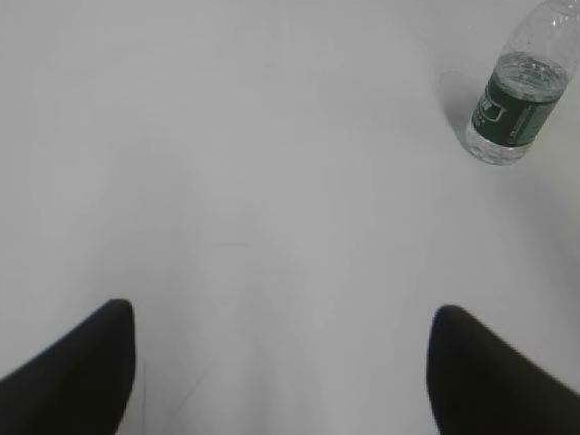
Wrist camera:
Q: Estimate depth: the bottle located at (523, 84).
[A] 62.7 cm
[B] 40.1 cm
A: [B] 40.1 cm
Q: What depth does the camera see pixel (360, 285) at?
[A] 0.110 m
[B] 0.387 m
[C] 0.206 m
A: [B] 0.387 m
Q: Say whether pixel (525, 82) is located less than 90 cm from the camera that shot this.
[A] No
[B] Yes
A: [B] Yes
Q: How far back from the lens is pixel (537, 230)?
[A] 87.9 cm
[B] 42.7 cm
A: [B] 42.7 cm
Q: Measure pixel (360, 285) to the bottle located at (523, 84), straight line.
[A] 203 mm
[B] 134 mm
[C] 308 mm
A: [A] 203 mm
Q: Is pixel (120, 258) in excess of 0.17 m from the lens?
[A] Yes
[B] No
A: [A] Yes
